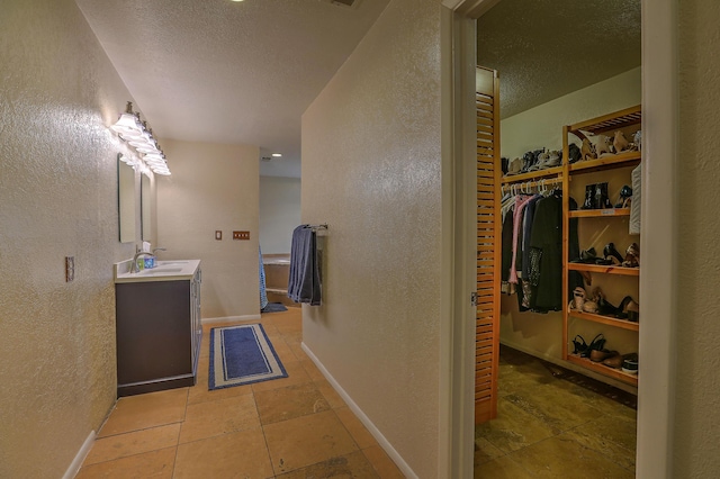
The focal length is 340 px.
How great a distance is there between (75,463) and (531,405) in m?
2.64

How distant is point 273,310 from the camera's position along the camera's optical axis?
5090mm

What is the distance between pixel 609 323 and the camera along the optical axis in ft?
7.82

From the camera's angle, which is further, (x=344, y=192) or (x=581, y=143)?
(x=581, y=143)

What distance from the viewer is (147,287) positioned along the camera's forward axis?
2.50 meters

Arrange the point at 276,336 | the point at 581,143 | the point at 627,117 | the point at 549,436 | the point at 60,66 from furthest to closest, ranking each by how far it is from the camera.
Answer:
1. the point at 276,336
2. the point at 581,143
3. the point at 627,117
4. the point at 549,436
5. the point at 60,66

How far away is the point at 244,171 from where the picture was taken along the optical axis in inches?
178

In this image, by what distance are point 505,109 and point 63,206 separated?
3440 mm

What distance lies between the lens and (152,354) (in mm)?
2541

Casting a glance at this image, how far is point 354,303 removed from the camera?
87.8 inches

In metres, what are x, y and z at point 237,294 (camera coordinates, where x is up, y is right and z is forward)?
(-0.74, -1.65, 4.56)

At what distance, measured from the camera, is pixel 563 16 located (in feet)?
6.13

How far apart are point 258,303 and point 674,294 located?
15.0ft

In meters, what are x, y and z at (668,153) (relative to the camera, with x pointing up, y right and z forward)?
(0.17, 0.60, 0.66)

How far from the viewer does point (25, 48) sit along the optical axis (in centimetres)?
129

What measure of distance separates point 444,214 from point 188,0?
167 cm

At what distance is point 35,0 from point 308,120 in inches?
79.5

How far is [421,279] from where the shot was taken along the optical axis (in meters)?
1.53

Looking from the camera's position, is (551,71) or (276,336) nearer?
(551,71)

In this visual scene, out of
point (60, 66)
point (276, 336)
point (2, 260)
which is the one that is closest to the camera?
point (2, 260)

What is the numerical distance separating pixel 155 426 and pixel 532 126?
12.7 ft

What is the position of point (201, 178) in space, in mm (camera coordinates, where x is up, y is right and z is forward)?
(789, -2034, 4344)
